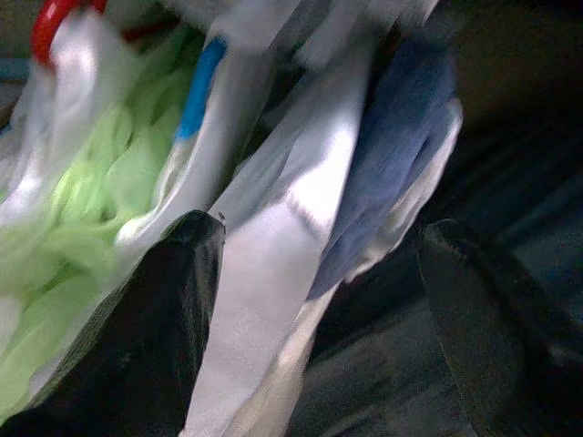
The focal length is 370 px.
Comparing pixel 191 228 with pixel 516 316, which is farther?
pixel 191 228

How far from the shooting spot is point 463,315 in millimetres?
79

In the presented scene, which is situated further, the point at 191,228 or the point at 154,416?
the point at 191,228

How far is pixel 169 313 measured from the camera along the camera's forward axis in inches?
2.50

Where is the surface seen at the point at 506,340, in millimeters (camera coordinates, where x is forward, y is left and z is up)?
(64, -37, -22)

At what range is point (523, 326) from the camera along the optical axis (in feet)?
0.20

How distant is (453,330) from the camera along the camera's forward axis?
3.33 inches

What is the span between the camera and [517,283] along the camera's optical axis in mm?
68

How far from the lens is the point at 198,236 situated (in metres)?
0.08

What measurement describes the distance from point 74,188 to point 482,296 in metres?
0.21

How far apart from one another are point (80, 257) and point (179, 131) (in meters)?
0.10

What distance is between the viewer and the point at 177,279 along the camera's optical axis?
6.8 cm

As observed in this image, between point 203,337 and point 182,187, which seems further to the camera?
point 182,187

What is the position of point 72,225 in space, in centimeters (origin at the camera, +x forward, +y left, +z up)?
(21.1, 12.6, -0.5)

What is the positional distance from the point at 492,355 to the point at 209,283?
0.202 ft

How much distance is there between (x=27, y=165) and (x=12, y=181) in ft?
0.05

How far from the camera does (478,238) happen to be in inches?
3.25
